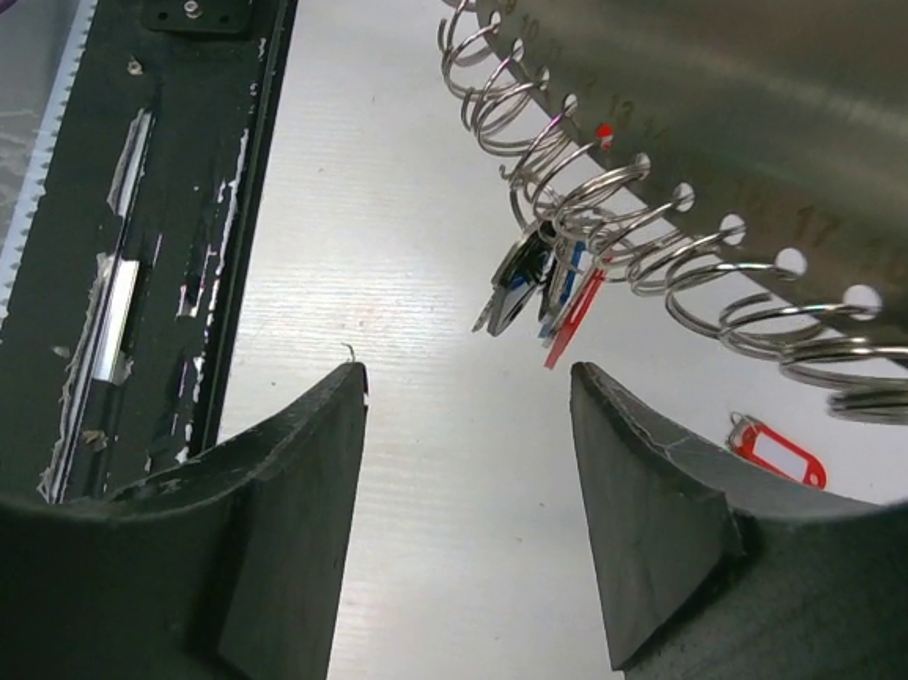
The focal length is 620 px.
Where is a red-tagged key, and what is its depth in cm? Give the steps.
Pixel: (754, 443)
Endpoints: (734, 430), (827, 480)
Span in pixels = sqrt((827 - 734)^2 + (480 - 430)^2) = 106 px
True span: about 5.3 cm
Distance = focal length * true span / span in pixels = 620 * 5.3 / 106 = 31.0 cm
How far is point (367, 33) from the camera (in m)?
0.40
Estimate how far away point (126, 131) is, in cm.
37.2
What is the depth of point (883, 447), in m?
0.33
